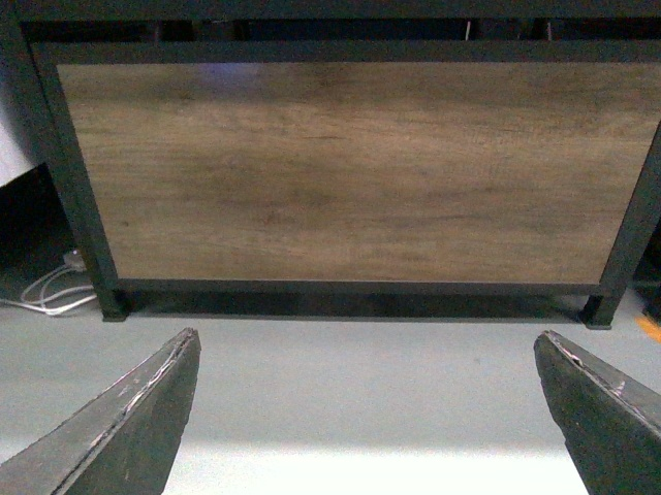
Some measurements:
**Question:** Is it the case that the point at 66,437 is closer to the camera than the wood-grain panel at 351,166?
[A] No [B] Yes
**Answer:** B

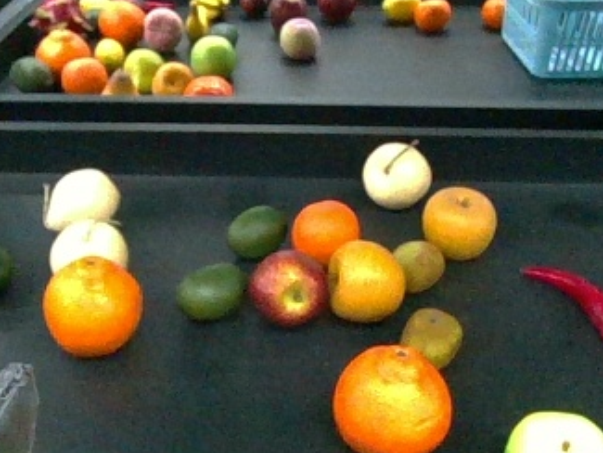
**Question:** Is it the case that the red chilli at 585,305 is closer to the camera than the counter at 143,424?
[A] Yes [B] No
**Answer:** B

